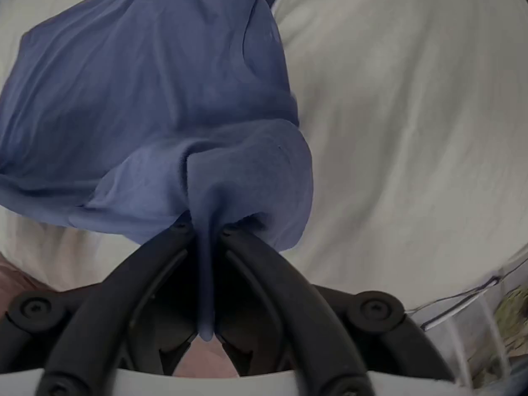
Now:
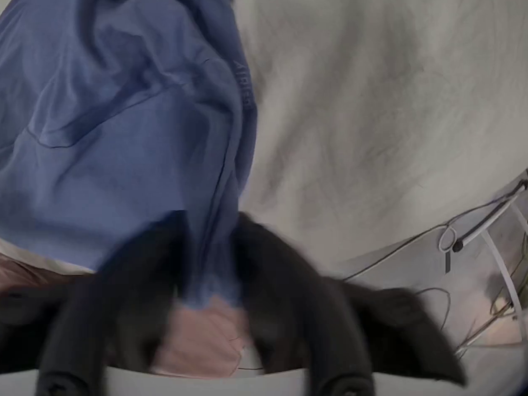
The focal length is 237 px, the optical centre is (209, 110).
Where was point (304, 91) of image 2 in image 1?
[337, 228]
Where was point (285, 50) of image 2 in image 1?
[333, 201]
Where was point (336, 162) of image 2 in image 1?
[344, 270]
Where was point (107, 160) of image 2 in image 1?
hidden
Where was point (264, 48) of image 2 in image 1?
[320, 196]
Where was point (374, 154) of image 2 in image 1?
[367, 268]
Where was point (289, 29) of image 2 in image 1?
[339, 186]
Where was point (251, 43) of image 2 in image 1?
[313, 191]
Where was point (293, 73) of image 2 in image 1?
[334, 216]
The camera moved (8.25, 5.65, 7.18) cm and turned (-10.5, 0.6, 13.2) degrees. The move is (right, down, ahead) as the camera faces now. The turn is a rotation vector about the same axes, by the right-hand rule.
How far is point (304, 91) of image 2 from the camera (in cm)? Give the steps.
Match in image 1: (337, 228)
Lens distortion: too large to triangulate
Estimated depth ≈ 12.9 cm
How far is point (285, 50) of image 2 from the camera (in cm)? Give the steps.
Match in image 1: (333, 201)
Lens distortion: too large to triangulate
Estimated depth ≈ 13.6 cm
